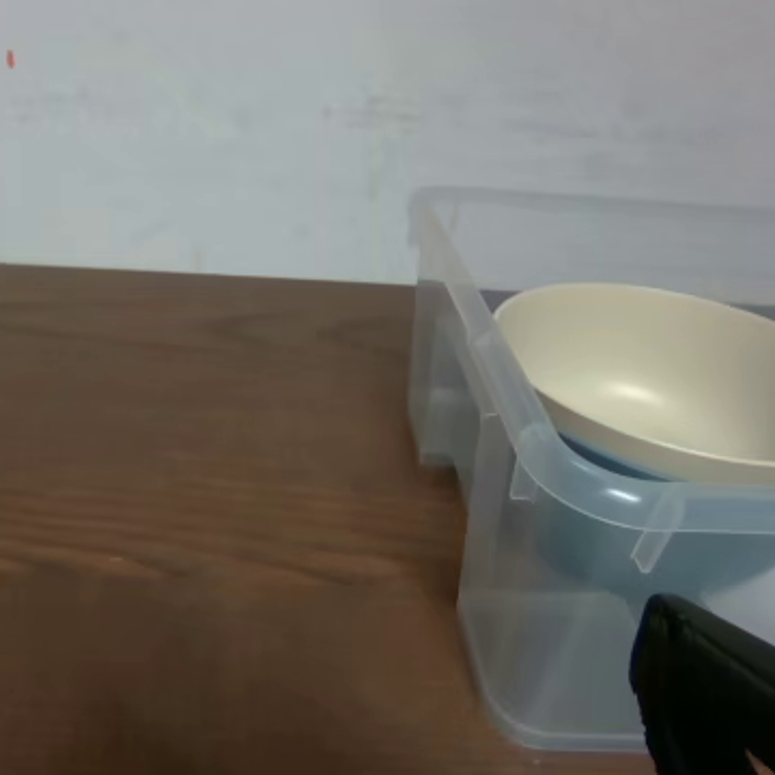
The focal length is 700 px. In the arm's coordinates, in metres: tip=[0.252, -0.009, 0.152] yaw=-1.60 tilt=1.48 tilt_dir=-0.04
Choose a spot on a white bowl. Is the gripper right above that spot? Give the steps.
White bowl: at (681, 384)
Spot straight below the gripper: below the image
Gap right in the image ≈ 0.221 m
Gap up in the image ≈ 0.257 m
Image right, in the arm's axes = (cos(yaw), sin(yaw)) = (cos(-1.60), sin(-1.60)) = (-0.029, -1.000)
Image up, in the arm's axes = (-sin(yaw), cos(yaw)) = (1.000, -0.029)
Move = gap right * image right + gap up * image up = 0.221 * (-0.029, -1.000) + 0.257 * (1.000, -0.029) = (0.251, -0.228) m
Target = tip + move = (0.252, -0.009) + (0.251, -0.228) = (0.503, -0.237) m
Distance to move = sqrt(0.251^2 + (-0.228)^2) = 0.339 m
Lined up (within 0.02 m)? 0.339 >= 0.02, so no
